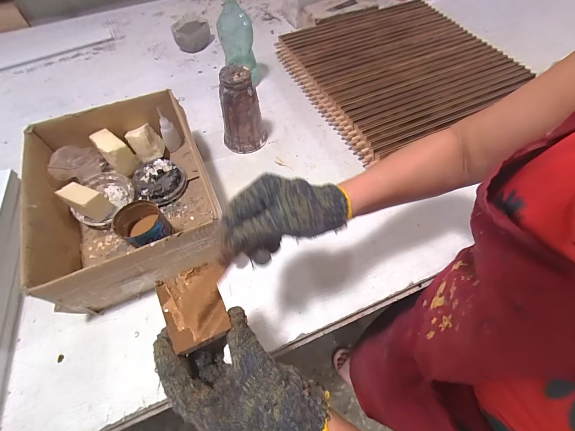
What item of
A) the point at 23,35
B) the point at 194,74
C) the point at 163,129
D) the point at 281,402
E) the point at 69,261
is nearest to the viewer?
the point at 281,402

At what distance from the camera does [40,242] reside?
39.8 centimetres

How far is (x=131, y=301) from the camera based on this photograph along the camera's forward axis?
0.45m

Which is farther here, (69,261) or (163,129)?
(163,129)

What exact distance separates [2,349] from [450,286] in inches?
24.53

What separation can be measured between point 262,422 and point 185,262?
0.27 m

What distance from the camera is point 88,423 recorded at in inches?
14.81

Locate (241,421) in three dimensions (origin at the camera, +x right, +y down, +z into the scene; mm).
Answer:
(-36, 162, 223)

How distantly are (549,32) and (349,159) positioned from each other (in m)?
0.87

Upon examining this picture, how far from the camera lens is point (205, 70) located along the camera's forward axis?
2.518 feet

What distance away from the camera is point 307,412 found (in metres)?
0.24

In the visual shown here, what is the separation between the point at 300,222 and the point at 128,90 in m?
0.73

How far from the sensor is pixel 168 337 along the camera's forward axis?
241mm

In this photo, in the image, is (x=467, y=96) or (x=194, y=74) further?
(x=194, y=74)

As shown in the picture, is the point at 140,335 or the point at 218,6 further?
the point at 218,6

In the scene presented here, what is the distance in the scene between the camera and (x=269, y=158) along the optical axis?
60.7 centimetres

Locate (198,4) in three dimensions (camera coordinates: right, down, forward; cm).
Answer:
(-31.0, -73.7, 99.3)

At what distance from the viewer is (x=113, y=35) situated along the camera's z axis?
86.3 cm

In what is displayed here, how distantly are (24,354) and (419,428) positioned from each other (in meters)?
0.59

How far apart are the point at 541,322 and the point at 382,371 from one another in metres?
0.37

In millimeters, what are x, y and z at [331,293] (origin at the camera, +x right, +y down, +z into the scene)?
(71, 126, 459)

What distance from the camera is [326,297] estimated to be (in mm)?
455

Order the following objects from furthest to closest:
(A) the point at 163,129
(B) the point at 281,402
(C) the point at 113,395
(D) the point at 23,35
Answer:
(D) the point at 23,35 → (A) the point at 163,129 → (C) the point at 113,395 → (B) the point at 281,402
